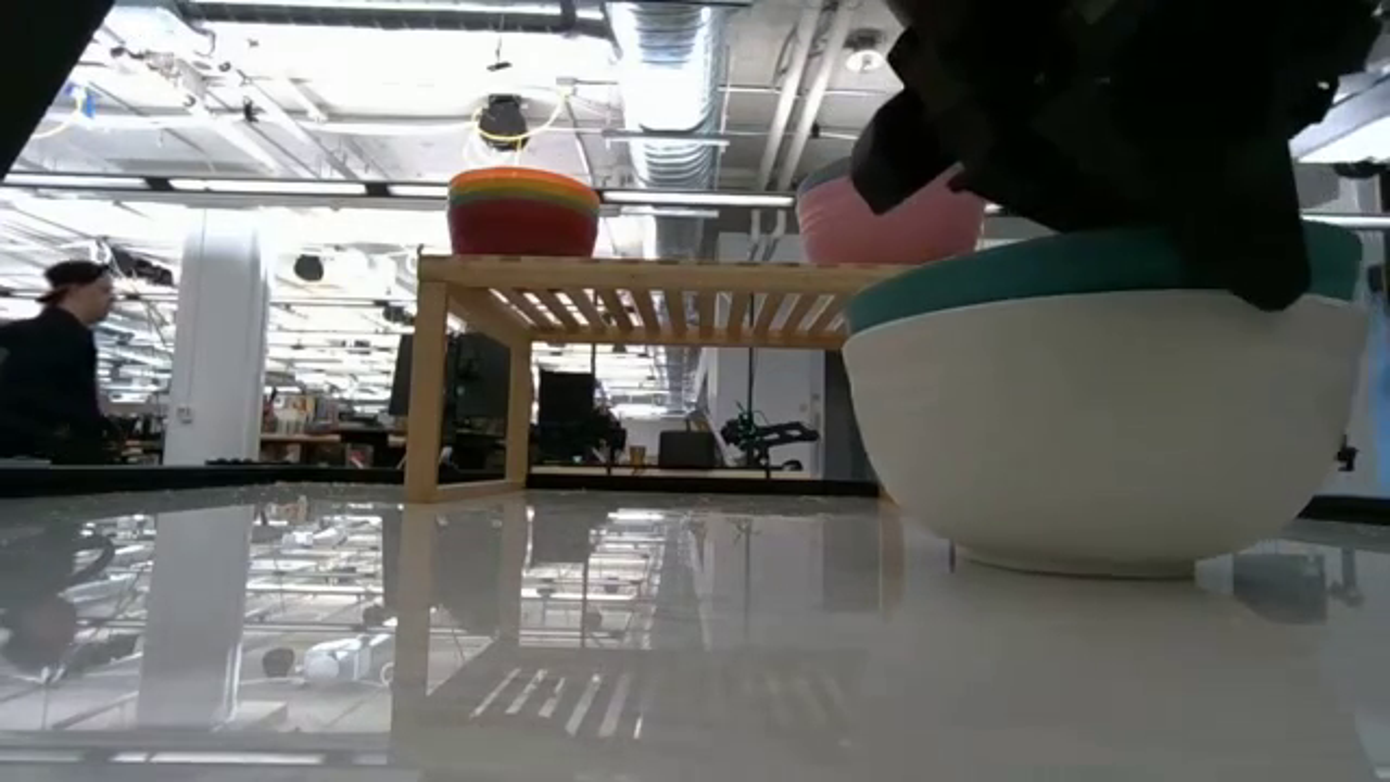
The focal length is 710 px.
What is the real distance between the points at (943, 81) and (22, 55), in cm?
39.7
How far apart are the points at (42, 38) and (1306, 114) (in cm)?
65.9
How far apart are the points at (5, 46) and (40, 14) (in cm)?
2.2
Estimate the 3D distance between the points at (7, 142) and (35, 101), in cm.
2.7
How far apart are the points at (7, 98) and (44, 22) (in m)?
0.043
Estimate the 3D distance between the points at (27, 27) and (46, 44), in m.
0.009
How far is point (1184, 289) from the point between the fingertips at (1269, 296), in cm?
1.7
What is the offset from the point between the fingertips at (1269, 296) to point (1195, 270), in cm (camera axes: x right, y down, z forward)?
-1.5, -0.7, 0.4
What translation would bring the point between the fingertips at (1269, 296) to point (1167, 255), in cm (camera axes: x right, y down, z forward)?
-2.1, -1.1, 0.4
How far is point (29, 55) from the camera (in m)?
0.321
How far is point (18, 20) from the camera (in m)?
0.309
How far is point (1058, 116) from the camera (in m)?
0.146
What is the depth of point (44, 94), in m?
0.336
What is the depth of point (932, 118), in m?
0.195
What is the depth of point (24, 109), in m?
0.336
